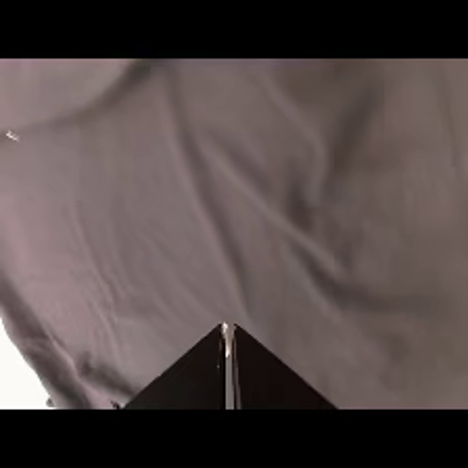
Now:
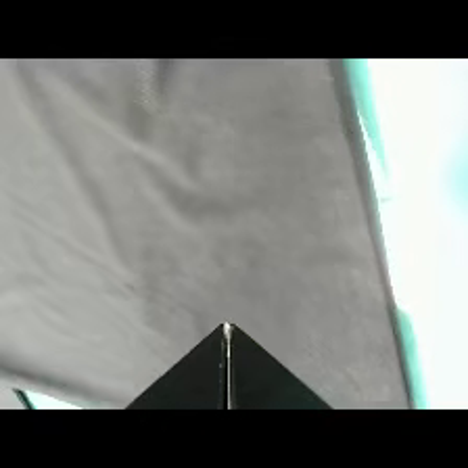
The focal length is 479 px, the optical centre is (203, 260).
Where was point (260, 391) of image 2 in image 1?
on the gripper
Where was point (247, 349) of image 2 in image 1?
on the gripper
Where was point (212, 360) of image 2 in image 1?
on the gripper
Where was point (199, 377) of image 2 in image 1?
on the gripper
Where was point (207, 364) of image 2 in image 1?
on the gripper
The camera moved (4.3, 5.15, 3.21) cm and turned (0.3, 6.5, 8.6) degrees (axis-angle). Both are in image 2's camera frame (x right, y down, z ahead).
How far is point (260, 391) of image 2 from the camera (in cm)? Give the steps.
Same point in image 1: it moves with the camera, so can't triangulate
Estimated depth ≈ 11.3 cm
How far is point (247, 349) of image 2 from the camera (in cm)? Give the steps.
Same point in image 1: it moves with the camera, so can't triangulate
Estimated depth ≈ 14.0 cm
